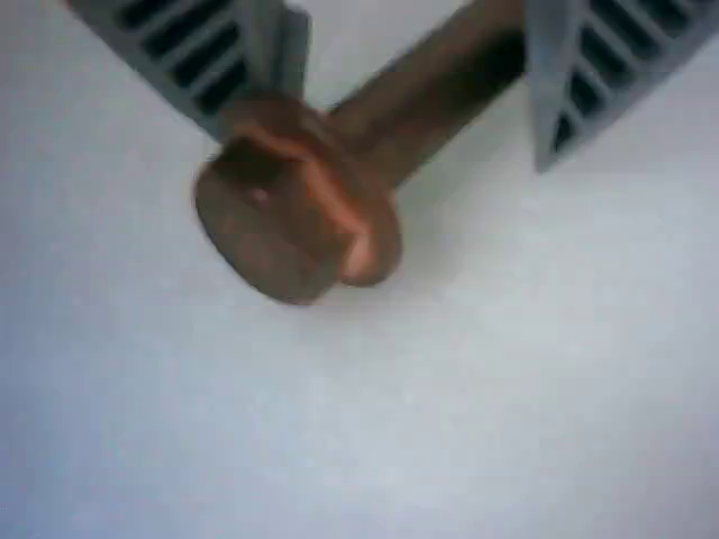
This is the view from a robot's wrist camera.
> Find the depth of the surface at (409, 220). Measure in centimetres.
13.1cm.
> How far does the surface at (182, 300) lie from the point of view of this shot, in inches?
5.6in.
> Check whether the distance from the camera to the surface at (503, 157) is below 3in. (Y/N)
N.
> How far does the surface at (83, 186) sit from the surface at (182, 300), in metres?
0.038m.
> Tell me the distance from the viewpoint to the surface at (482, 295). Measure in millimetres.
139mm.
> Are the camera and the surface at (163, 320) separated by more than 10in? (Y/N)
N.
